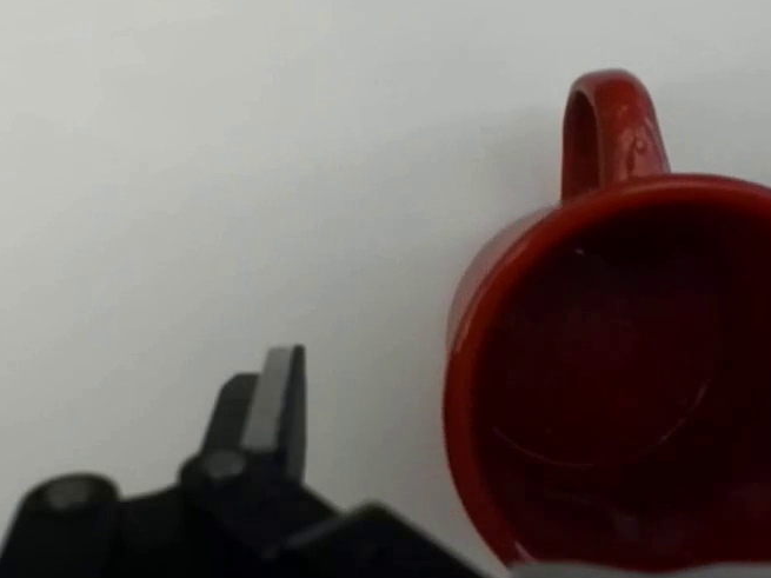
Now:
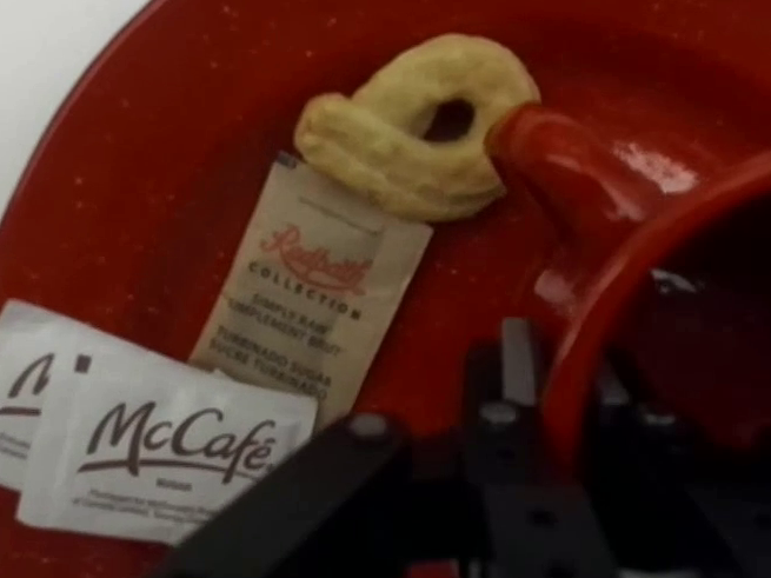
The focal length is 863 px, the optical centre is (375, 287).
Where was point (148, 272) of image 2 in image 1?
out of view
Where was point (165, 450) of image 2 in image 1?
out of view
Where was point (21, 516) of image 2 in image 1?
out of view
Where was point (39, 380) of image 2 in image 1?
out of view
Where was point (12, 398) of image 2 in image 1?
out of view
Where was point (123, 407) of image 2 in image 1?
out of view
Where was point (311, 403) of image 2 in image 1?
out of view
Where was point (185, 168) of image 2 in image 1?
out of view
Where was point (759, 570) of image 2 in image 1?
on the gripper
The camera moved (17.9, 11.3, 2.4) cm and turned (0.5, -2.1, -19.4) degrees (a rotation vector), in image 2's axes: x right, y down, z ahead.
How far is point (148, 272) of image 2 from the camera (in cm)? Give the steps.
In image 1: out of view, so can't triangulate
Depth ≈ 21.4 cm
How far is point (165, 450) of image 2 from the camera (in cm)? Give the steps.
In image 1: out of view, so can't triangulate
Depth ≈ 21.4 cm
